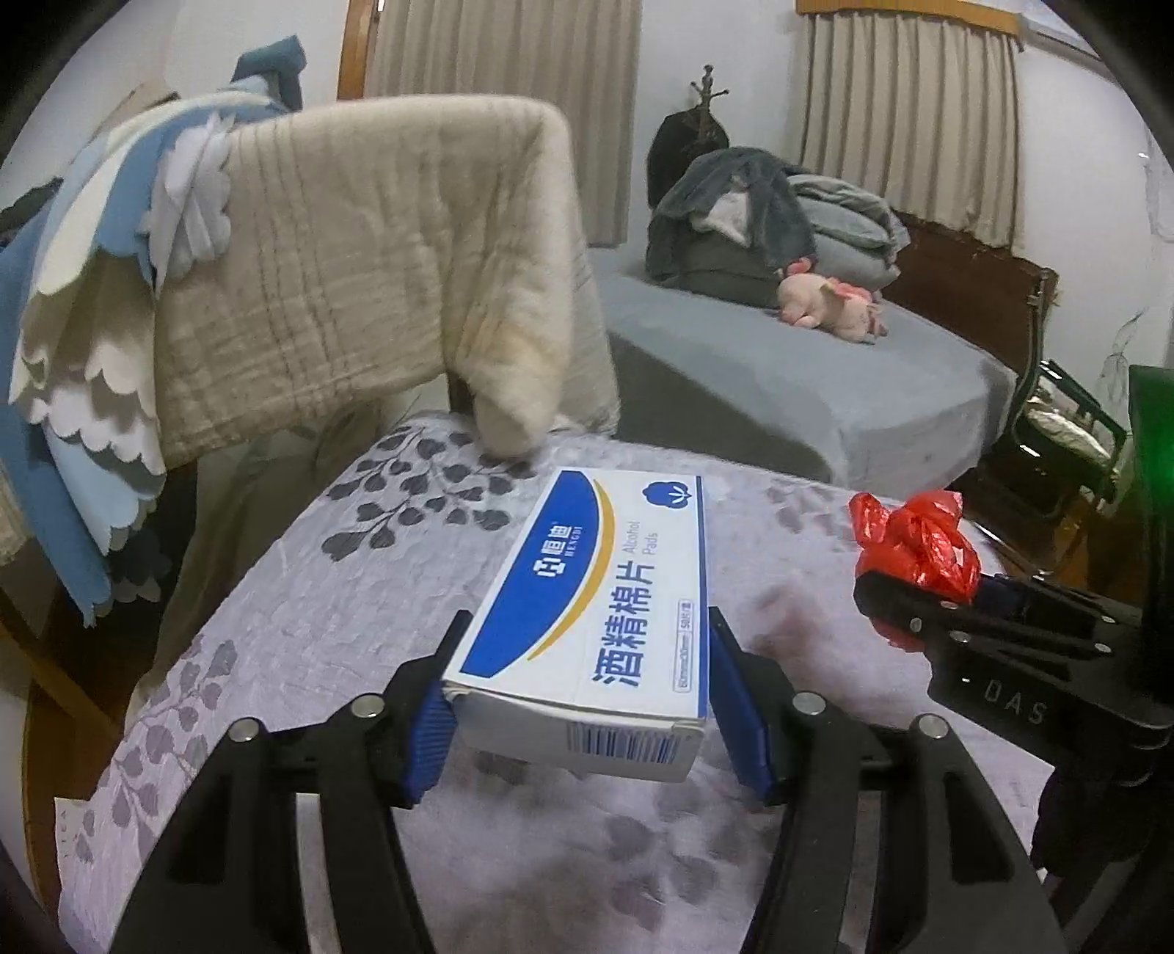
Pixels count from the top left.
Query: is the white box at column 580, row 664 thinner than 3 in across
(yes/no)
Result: yes
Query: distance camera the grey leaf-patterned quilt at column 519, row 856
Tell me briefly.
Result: Close to 5.4 in.
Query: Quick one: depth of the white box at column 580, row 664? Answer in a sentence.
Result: It's about 3.6 in away.
